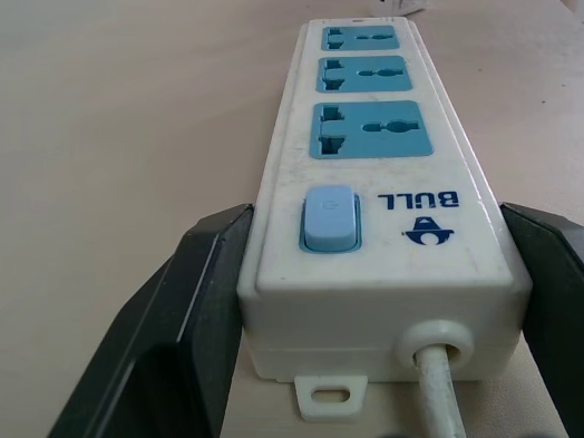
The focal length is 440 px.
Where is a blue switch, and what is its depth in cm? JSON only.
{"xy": [330, 215], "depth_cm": 9.2}
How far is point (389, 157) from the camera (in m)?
0.116
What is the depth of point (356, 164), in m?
0.114
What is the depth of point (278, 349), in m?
0.093
